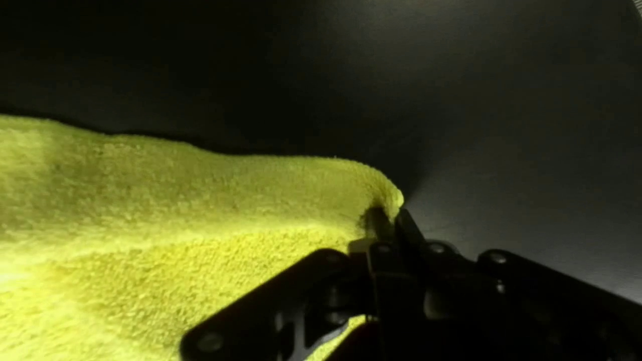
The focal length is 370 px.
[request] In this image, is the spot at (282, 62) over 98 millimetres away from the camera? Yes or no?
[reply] Yes.
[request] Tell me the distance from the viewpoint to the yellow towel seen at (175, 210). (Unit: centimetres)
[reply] ~14.7 centimetres.
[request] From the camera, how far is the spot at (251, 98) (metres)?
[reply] ~0.155 metres.
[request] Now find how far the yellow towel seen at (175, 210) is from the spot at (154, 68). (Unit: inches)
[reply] ~2.3 inches.
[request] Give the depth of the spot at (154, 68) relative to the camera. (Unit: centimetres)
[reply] ~14.9 centimetres.
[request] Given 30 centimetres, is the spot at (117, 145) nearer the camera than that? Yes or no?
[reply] Yes.
